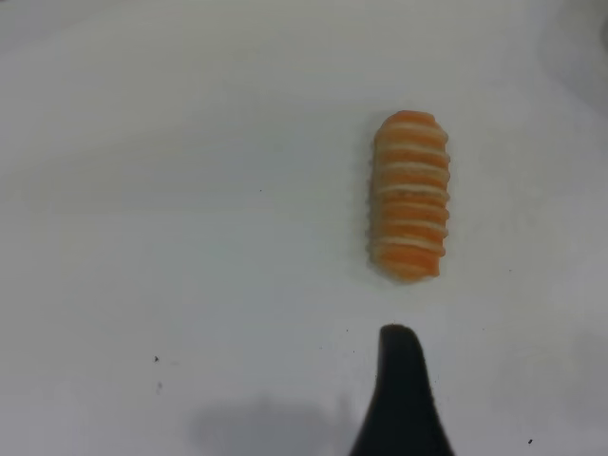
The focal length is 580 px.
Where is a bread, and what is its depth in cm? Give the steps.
Pixel: (409, 194)
Edges: (407, 281), (411, 111)
Size in the image = sqrt((411 - 407)^2 + (281 - 111)^2) = 170 px
Actual size ≈ 14.8 cm
Depth = focal length * actual size / size in the image = 580 * 14.8 / 170 = 50.5 cm
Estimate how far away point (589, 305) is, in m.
0.484
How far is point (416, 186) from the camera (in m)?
0.470
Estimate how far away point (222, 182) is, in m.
0.508
